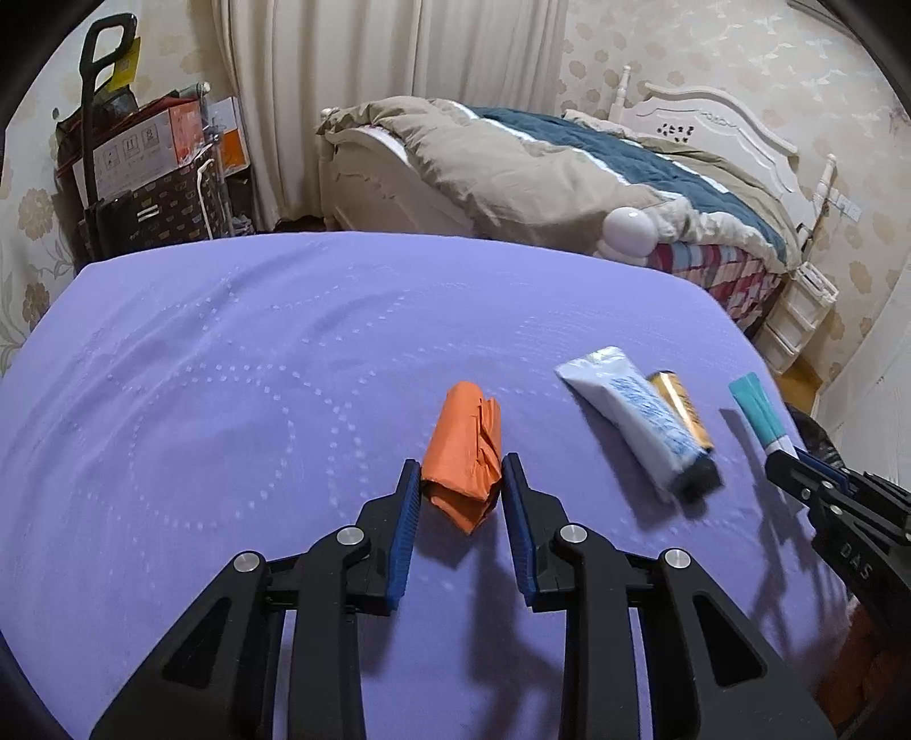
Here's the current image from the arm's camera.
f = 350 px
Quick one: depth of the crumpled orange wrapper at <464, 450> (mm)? The camera is 115 mm from the crumpled orange wrapper at <464, 450>.
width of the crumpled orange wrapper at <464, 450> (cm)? About 2.6 cm, judging by the image.
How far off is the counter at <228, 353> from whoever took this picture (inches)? 6.8 in.
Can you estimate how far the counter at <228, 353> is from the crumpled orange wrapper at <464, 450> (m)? Estimated: 0.156 m.
